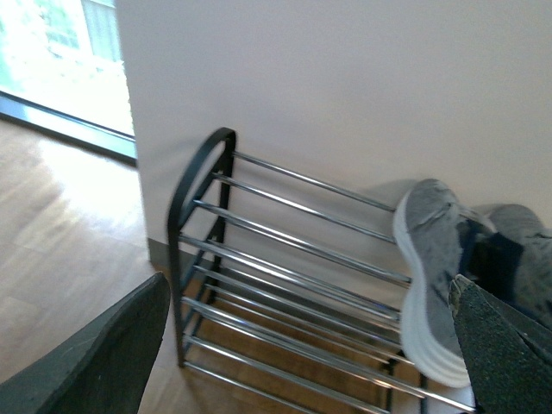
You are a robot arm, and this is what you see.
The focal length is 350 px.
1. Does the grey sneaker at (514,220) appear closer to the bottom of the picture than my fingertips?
Nope.
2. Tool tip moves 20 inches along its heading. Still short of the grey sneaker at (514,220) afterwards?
Nope.
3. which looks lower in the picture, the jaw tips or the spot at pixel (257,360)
In the picture, the spot at pixel (257,360) appears lower than the jaw tips.
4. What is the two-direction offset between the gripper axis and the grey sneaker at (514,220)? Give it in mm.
You'd move 287 millimeters right and 151 millimeters down.
